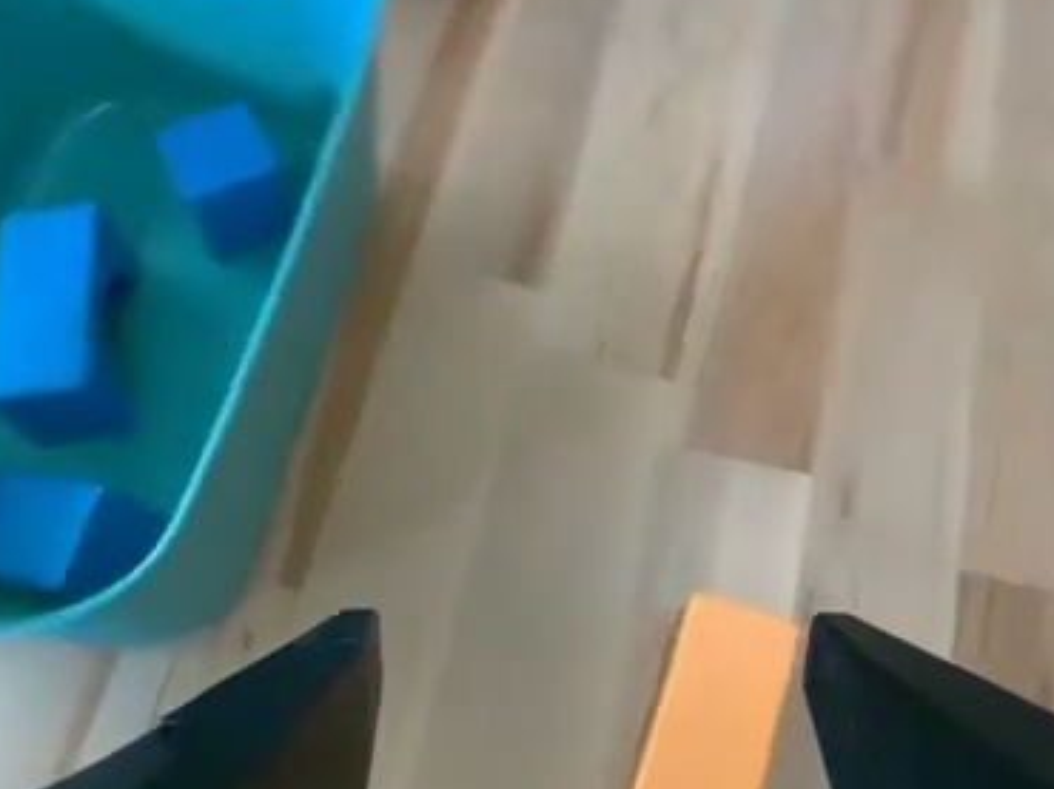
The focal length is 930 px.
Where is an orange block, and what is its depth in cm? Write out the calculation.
Pixel: (719, 724)
Opposite edges: (652, 706), (773, 740)
Size in the image = √((773 − 652)² + (740 − 706)²) = 126 px
Actual size ≈ 3.0 cm
Distance = focal length × actual size / size in the image = 930 × 3.0 / 126 = 22.1 cm
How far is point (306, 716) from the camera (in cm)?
7.8
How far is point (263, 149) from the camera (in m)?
0.265
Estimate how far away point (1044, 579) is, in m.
0.253
